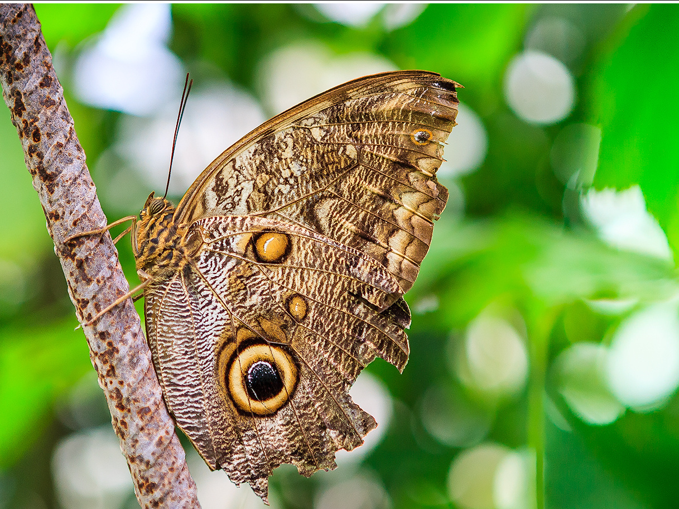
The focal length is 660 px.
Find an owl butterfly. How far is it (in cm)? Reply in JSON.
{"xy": [292, 273], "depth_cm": 13.6}
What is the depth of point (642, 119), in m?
0.14
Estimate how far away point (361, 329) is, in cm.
13.9
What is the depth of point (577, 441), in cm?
18.6
